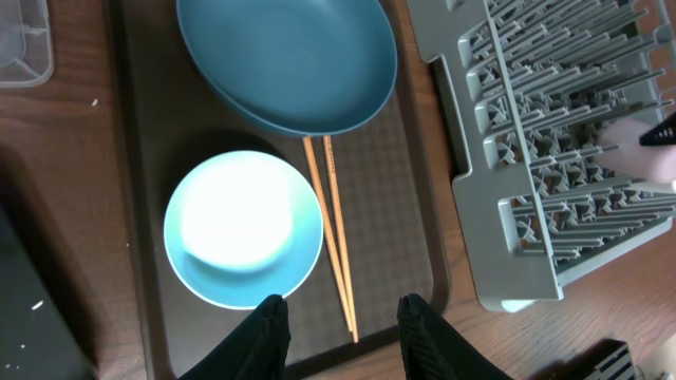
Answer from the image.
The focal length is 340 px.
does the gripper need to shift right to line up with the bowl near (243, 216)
no
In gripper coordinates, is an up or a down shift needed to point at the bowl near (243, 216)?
down
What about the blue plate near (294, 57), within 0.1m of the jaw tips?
no
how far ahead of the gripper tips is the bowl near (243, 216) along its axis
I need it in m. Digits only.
0.190
